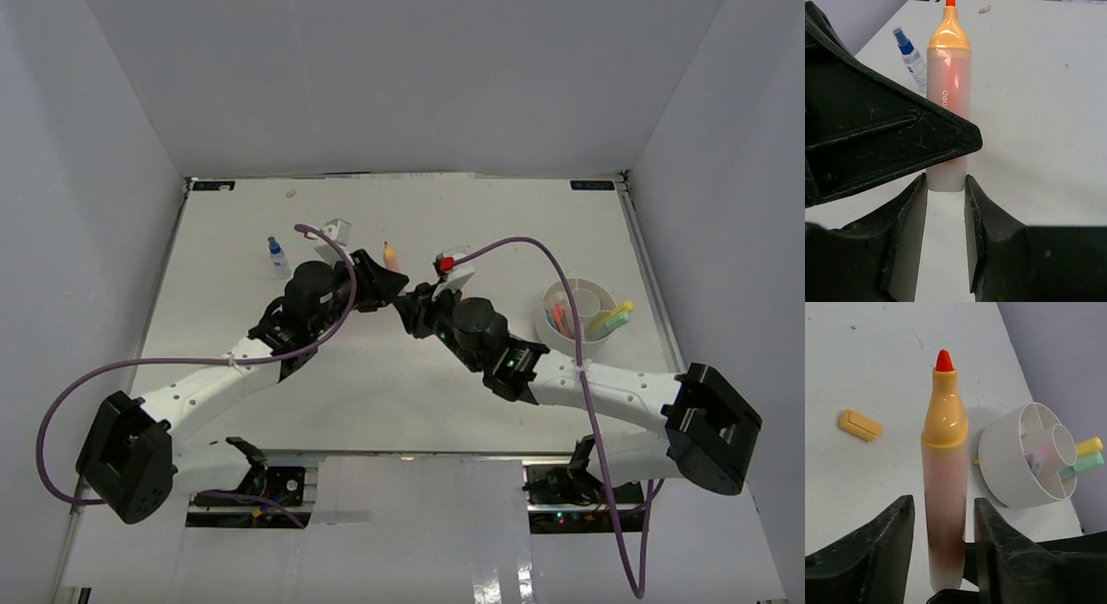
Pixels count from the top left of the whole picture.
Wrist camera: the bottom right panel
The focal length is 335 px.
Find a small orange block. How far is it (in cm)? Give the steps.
Location: (859, 425)
Opposite edges: (840, 416), (880, 436)
Size in pixels = √((880 − 840)² + (436 − 416)²) = 45 px
Actual size ≈ 4.7 cm
Distance from the camera = focal length × actual size ÷ size in pixels = 335 × 4.7 ÷ 45 = 35.0 cm
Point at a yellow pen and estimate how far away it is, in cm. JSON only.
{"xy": [1087, 444], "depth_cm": 51.2}
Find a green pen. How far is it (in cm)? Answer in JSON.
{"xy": [1085, 463], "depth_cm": 50.1}
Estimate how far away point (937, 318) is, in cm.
54.6
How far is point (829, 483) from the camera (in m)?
0.340
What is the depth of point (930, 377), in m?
0.493
